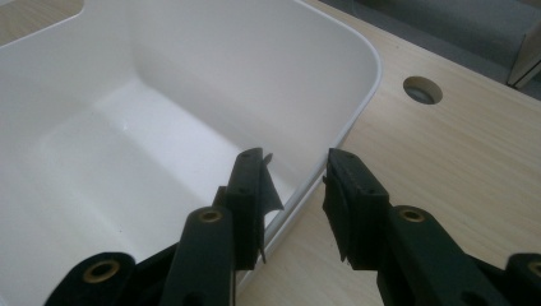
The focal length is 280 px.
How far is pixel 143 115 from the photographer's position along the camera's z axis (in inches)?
11.33

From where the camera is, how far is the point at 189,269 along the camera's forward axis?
0.172 ft

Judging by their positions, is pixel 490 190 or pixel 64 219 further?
pixel 490 190

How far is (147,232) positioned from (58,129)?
0.146 meters

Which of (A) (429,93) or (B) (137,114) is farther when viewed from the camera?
(A) (429,93)

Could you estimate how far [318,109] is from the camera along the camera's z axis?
22.4 cm

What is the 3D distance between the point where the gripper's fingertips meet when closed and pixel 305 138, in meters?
0.137

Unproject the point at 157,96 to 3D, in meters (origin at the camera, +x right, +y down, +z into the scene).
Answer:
(-0.123, -0.062, 0.303)

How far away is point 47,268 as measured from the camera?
0.210m

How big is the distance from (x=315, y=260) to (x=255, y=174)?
171 millimetres

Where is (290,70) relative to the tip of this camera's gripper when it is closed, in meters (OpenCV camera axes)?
(0.007, -0.072, 0.109)

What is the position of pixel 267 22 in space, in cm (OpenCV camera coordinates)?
(-0.2, -9.8, 20.7)

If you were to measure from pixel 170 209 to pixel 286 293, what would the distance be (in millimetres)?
119

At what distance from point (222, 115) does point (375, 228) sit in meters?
0.228

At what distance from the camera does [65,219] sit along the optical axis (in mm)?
233

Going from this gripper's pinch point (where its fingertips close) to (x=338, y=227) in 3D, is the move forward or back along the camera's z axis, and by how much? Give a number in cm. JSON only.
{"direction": "back", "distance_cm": 2.7}

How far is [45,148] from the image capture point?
26.3 cm

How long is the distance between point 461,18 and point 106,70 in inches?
72.62

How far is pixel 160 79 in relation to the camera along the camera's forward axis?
0.980ft

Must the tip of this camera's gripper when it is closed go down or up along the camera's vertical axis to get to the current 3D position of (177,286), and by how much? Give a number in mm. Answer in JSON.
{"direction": "down", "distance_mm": 17}

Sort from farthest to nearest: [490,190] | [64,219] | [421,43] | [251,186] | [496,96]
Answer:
1. [421,43]
2. [496,96]
3. [490,190]
4. [64,219]
5. [251,186]

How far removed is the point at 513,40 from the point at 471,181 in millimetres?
1672

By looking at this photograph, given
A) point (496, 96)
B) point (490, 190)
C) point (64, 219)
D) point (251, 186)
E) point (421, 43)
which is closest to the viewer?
point (251, 186)

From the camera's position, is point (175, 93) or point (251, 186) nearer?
point (251, 186)

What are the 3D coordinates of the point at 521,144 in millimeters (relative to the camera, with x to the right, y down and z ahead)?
(282, -9, 309)

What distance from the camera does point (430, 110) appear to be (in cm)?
32.9

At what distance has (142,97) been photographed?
30.0 cm
